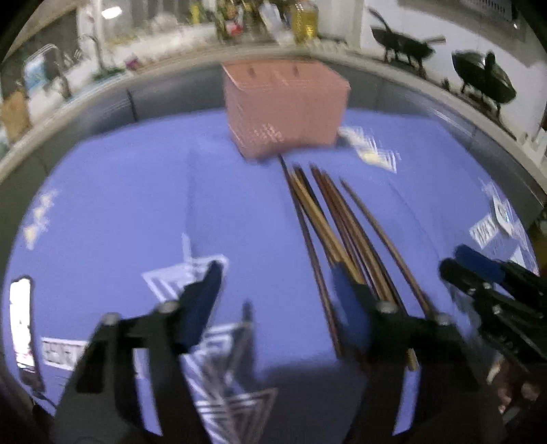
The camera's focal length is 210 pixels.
Does the photo show a blue cloth? (yes/no) Answer: yes
What's the distance from my viewpoint to the spot at pixel (237, 361)? Answer in a sentence. Answer: The spot at pixel (237, 361) appears at a camera distance of 5.0 in.
i need the depth for the spot at pixel (106, 188)
Tell me briefly. Answer: The depth at the spot at pixel (106, 188) is 9.0 in.
